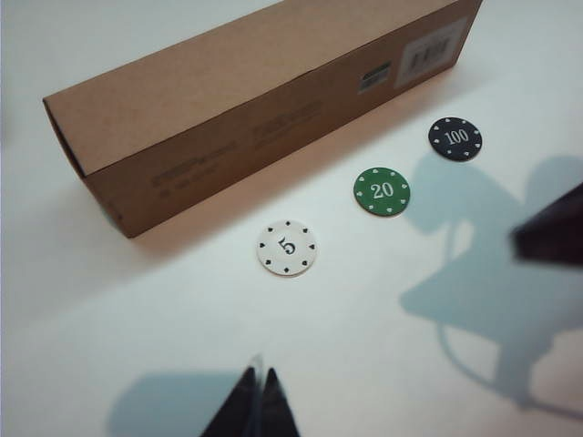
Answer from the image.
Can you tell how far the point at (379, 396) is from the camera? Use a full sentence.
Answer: From the viewpoint of this photo, the point at (379, 396) is 0.225 metres away.
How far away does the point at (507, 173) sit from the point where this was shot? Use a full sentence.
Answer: From the lens, the point at (507, 173) is about 0.297 metres away.
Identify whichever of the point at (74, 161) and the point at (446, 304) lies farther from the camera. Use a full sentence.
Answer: Of the point at (74, 161) and the point at (446, 304), the camera is farther from the point at (446, 304).
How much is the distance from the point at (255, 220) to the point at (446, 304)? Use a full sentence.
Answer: Between the point at (255, 220) and the point at (446, 304), the distance is 0.130 metres.
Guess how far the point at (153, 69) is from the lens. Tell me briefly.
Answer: The point at (153, 69) is at a depth of 0.243 metres.
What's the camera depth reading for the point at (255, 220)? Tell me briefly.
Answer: The point at (255, 220) sits 0.273 metres from the camera.
